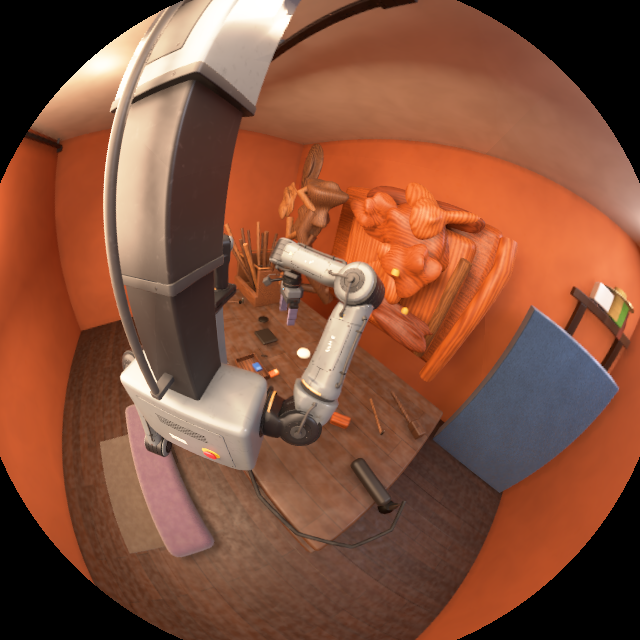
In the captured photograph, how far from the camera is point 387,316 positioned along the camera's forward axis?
1295 millimetres

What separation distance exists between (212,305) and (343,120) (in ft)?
6.916

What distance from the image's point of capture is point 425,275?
1.037 meters

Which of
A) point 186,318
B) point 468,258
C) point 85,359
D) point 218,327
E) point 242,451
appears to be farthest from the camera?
point 85,359

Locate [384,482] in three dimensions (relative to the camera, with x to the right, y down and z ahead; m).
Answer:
(0.248, 0.625, 0.611)

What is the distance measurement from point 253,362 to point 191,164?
0.980 meters

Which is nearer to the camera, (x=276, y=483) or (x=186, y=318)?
(x=186, y=318)

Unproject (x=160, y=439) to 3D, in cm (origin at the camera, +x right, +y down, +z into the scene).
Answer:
(-55.6, 41.6, 49.6)

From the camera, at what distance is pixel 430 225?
937mm

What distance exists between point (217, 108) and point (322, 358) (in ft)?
1.503

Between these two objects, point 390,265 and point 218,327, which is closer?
point 218,327

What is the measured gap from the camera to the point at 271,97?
95.6 centimetres

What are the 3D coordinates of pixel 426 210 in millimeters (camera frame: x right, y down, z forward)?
(568, -584, 914)

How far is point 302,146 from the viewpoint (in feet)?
7.753

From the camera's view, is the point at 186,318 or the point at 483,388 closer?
the point at 186,318

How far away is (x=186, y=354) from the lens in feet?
0.867

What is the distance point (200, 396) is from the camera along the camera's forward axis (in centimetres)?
32.4

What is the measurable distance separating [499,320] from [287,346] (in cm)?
163.7

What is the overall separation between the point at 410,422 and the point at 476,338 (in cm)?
113.0

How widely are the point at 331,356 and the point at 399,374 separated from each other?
1.972 meters

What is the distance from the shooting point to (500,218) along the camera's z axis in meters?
1.051

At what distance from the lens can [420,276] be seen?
105.7 centimetres

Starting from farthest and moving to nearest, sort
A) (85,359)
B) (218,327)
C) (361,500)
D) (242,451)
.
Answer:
1. (85,359)
2. (361,500)
3. (218,327)
4. (242,451)
